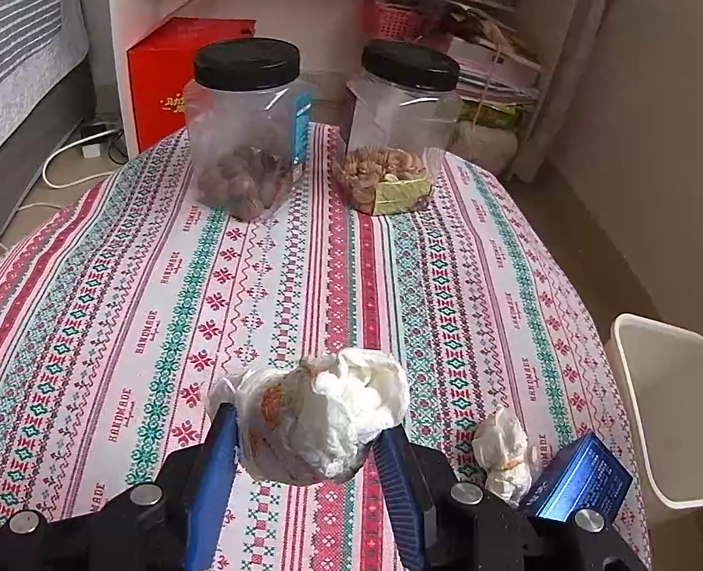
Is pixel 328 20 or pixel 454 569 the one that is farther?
pixel 328 20

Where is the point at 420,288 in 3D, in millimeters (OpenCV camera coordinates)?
(62, 3, 377)

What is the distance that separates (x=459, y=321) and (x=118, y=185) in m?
0.398

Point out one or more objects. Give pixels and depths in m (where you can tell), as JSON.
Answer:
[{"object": "small crumpled tissue", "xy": [502, 454], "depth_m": 0.244}, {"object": "striped tablecloth", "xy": [247, 305], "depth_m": 0.331}, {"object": "bin", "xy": [676, 407]}, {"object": "red box", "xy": [172, 67], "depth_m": 0.754}, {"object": "blue box", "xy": [580, 482], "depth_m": 0.227}]

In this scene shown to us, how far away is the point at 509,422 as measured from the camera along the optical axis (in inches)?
10.09

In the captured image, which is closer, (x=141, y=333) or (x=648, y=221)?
(x=141, y=333)

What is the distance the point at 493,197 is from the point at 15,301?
0.543 metres

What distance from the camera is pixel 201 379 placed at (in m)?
0.277

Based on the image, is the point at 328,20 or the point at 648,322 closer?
the point at 648,322

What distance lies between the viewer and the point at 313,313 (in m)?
0.337

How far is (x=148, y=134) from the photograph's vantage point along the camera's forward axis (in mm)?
857

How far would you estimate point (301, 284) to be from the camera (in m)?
0.356

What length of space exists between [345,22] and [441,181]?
87.1 cm

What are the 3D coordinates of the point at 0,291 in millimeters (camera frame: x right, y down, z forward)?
(-324, 0, 289)

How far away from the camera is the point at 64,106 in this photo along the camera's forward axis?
0.810 meters

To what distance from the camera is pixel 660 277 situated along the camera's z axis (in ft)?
2.309

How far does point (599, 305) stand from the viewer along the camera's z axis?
80.9cm

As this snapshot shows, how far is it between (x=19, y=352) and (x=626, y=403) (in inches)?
21.41
